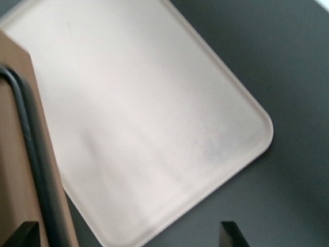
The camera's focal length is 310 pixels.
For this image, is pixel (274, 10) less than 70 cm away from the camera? yes
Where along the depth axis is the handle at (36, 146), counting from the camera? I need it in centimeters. around 19.2 cm
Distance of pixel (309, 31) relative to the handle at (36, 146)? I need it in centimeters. around 39.2 cm
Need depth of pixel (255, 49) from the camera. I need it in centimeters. around 42.9 cm
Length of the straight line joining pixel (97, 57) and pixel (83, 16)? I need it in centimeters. around 7.1 cm
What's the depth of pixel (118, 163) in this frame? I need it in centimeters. around 41.7 cm
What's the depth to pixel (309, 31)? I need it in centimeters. around 42.7 cm
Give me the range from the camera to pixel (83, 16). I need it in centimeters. around 45.5 cm
